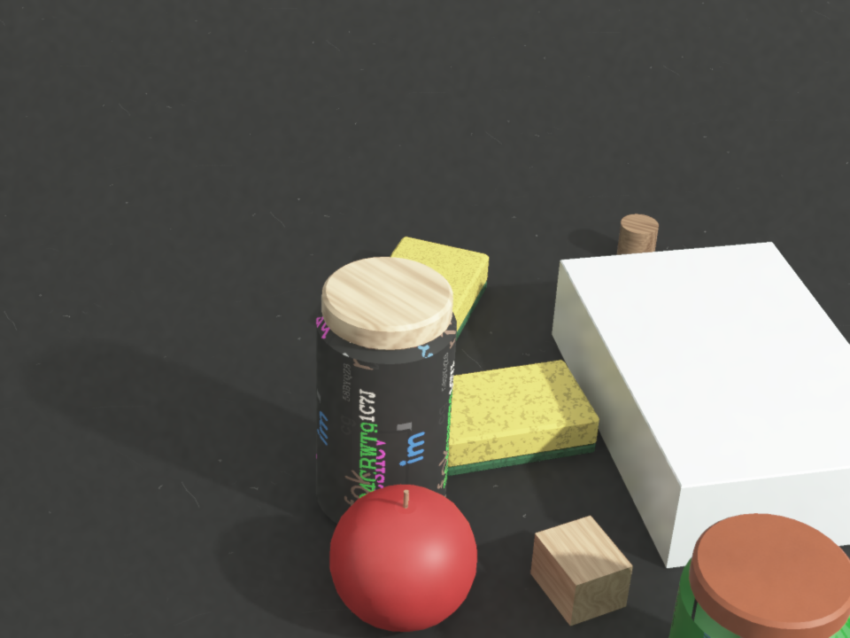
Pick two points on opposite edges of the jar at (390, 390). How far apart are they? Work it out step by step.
Real size ≈ 7.2 cm
Opposite edges: (316, 390), (452, 390)
Size in the image = 452 − 316 = 136 px
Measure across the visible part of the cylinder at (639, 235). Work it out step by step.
Real size ≈ 2.5 cm
Opposite edges: (620, 233), (656, 238)
Size in the image = √((656 − 620)² + (238 − 233)²) = 36 px
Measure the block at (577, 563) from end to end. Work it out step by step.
Real size ≈ 5.4 cm
Opposite edges: (550, 528), (612, 610)
Size in the image = √((612 − 550)² + (610 − 528)²) = 103 px
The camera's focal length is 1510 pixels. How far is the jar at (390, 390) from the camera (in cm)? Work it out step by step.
Distance from the camera = focal length × real size / size in the image = 1510 × 7.2 / 136 = 79.9 cm
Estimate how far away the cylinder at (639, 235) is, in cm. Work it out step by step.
Distance from the camera = focal length × real size / size in the image = 1510 × 2.5 / 36 = 104.9 cm
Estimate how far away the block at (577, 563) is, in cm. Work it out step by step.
Distance from the camera = focal length × real size / size in the image = 1510 × 5.4 / 103 = 79.2 cm
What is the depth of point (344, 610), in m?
0.792
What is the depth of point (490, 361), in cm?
97.6
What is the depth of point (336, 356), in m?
0.772
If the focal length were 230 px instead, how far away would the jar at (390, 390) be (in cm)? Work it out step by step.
Distance from the camera = focal length × real size / size in the image = 230 × 7.2 / 136 = 12.2 cm
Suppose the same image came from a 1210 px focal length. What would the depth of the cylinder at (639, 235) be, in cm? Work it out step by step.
Distance from the camera = focal length × real size / size in the image = 1210 × 2.5 / 36 = 84.0 cm
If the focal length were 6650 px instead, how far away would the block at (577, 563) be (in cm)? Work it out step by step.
Distance from the camera = focal length × real size / size in the image = 6650 × 5.4 / 103 = 348.6 cm
